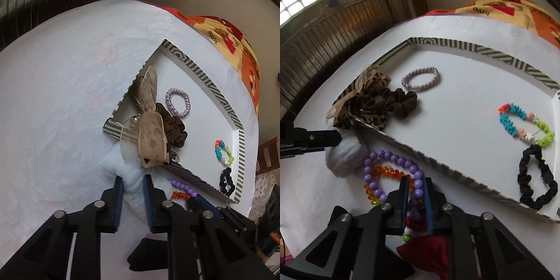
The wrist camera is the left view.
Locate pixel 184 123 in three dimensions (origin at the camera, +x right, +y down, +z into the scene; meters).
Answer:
(0.075, -0.029, 0.216)

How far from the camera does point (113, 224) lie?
6.3 cm

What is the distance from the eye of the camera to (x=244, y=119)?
0.38 metres

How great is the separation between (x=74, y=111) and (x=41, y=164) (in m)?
0.07

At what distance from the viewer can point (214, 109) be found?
0.29m

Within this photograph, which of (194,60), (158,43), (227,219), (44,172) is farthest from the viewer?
(194,60)

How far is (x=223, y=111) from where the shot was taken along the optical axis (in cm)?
30.5

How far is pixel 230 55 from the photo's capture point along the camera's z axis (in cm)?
32.8

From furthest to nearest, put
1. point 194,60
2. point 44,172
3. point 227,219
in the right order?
point 194,60 → point 227,219 → point 44,172

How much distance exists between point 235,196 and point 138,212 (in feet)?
0.88

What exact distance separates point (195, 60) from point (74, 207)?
1.298 feet

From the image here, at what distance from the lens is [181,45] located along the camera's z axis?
0.885ft

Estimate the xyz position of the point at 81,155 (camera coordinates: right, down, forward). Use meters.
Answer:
(-0.062, 0.016, 0.130)

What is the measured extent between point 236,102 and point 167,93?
0.33 m

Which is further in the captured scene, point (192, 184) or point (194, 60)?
point (194, 60)

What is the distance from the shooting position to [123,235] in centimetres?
13.0

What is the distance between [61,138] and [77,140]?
0.02 metres

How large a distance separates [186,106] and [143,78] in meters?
0.12

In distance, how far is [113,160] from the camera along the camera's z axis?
11.7 centimetres

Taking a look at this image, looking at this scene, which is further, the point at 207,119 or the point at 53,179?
the point at 207,119

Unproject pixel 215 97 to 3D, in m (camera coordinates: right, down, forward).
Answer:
(0.192, -0.108, 0.283)

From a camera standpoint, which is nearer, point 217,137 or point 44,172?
point 44,172

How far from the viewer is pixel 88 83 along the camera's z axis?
151 mm
